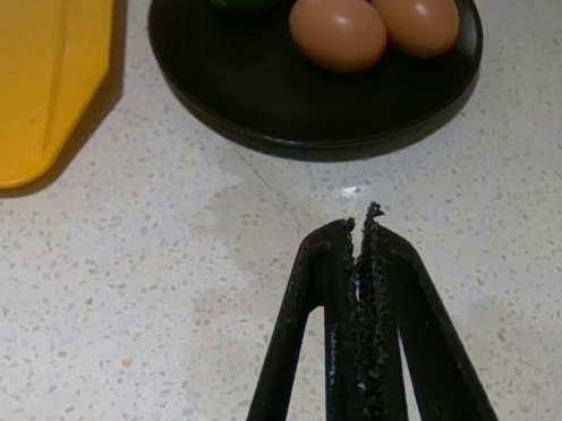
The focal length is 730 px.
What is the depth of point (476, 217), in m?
0.400
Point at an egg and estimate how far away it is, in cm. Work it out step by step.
Location: (339, 32)
Edge pixels: (292, 7), (381, 52)
Apparent span = √((381 - 292)² + (52 - 7)²) = 100 px
True span ≈ 5.7 cm
Distance = focal length · true span / apparent span = 730 · 5.7 / 100 = 41.6 cm
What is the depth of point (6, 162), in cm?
39.9
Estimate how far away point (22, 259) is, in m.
0.371
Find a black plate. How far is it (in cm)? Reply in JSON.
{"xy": [294, 109], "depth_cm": 42.1}
